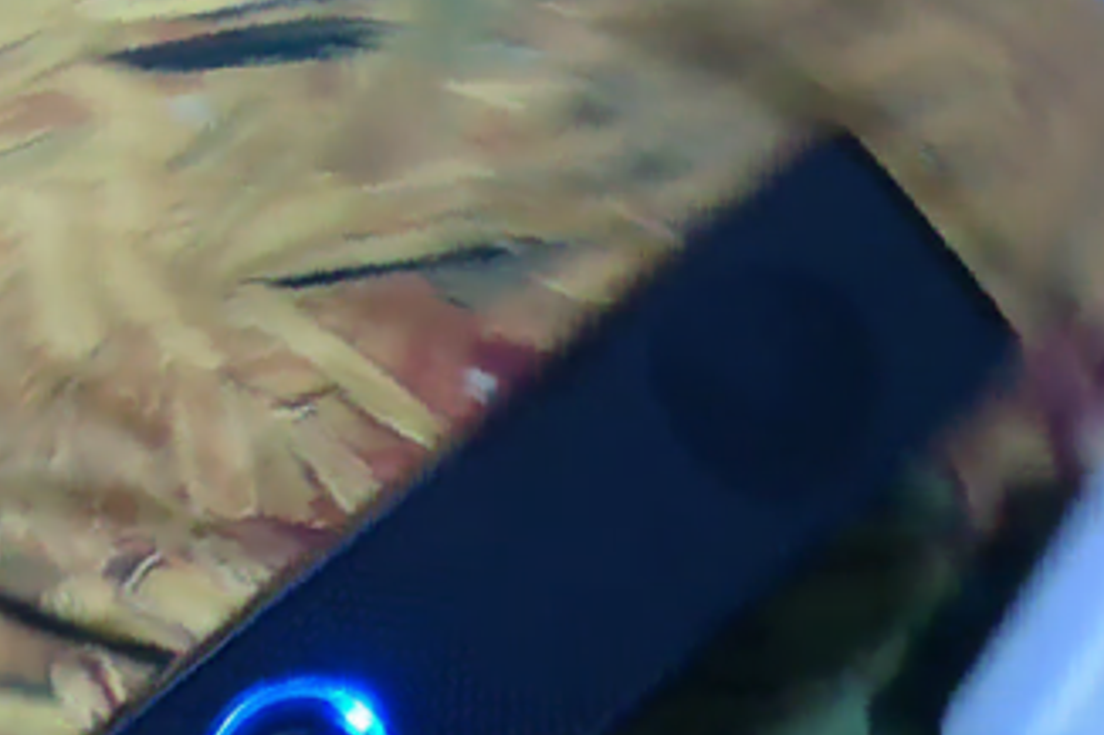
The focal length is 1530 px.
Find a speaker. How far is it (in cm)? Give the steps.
Position in the image: (533, 584)
Edge pixels: (449, 451), (651, 693)
Size in pixels = √((651 - 449)² + (693 - 451)²) = 315 px
Real size ≈ 5.8 cm
Distance from the camera = focal length · real size / size in pixels = 1530 · 5.8 / 315 = 28.2 cm
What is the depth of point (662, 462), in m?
0.283
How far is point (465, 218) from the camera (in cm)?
34.0
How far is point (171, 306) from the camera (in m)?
0.332
